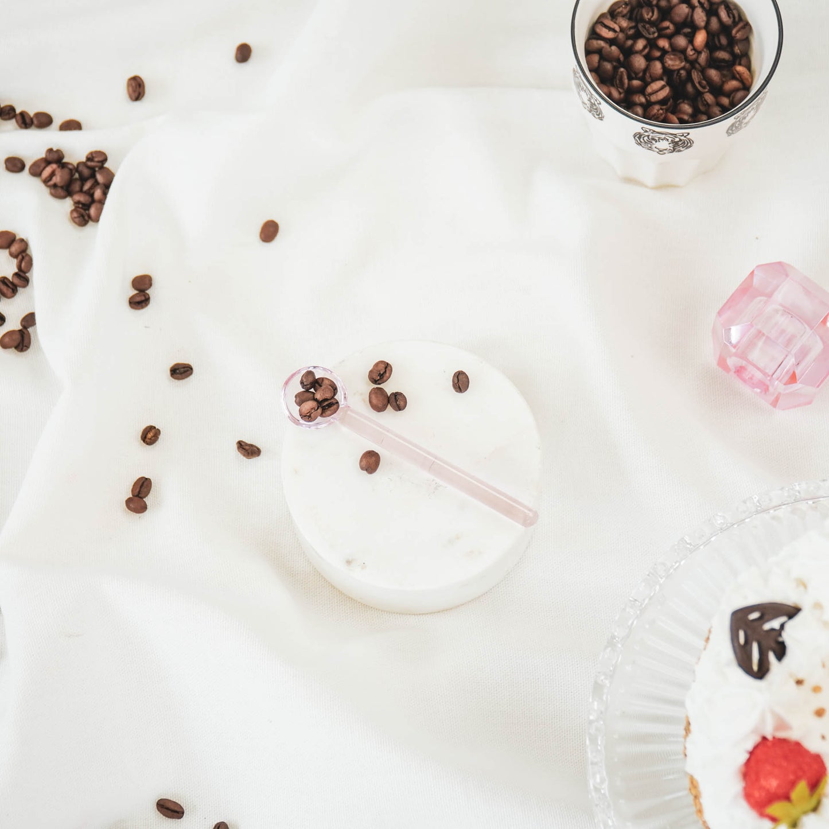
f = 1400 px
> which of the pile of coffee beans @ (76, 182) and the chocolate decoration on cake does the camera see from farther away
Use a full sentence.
Looking at the pile of coffee beans @ (76, 182) and the chocolate decoration on cake, the one further back is the pile of coffee beans.
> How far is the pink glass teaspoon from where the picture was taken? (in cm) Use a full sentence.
The z-distance from the camera to the pink glass teaspoon is 57.1 centimeters.
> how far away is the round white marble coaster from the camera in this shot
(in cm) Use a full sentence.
The distance between the lens and the round white marble coaster is 57.0 centimeters.
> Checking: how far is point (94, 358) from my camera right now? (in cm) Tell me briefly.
Looking through the camera, point (94, 358) is about 60.7 centimeters away.
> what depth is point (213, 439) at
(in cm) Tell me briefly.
From the lens, point (213, 439) is about 61.0 centimeters away.
